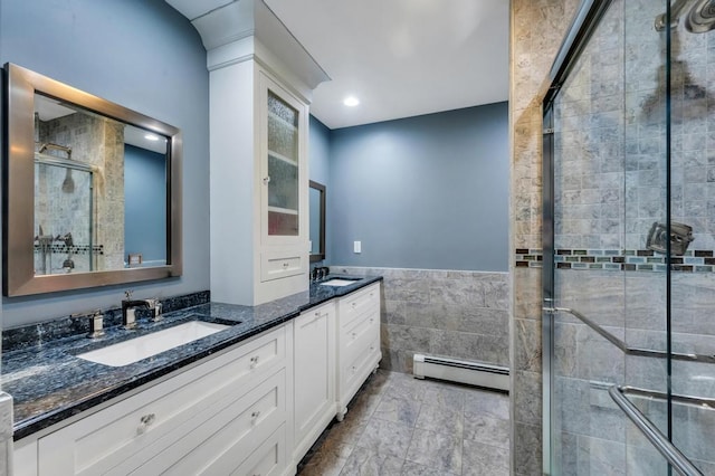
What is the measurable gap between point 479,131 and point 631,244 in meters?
1.77

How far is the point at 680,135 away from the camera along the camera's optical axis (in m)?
1.20

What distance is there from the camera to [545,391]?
1.39 m

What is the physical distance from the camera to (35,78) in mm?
1054

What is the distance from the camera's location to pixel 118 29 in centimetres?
132

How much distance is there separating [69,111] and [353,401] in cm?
241

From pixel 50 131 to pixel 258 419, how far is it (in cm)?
143

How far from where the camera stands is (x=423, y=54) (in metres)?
1.97

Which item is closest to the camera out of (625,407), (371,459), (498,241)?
(625,407)

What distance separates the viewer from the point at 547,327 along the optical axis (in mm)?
1394

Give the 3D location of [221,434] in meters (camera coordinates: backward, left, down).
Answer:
(-1.10, 0.51, 0.74)

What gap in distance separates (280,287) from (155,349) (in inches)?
29.8

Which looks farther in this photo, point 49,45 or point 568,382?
point 568,382

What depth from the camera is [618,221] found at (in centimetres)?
132

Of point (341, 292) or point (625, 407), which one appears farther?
point (341, 292)

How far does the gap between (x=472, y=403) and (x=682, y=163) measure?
6.54 feet

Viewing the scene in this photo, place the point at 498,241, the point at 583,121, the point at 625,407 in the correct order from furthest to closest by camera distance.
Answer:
the point at 498,241 > the point at 583,121 > the point at 625,407

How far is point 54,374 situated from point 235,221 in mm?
1011

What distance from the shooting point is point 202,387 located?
104cm

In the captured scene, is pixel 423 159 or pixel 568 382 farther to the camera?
pixel 423 159

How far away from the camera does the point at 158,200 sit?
4.96 ft

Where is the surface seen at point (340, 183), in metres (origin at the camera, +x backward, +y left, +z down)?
(-3.21, 0.19, -0.59)

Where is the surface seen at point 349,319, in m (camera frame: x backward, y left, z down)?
(-2.22, 0.06, 0.61)
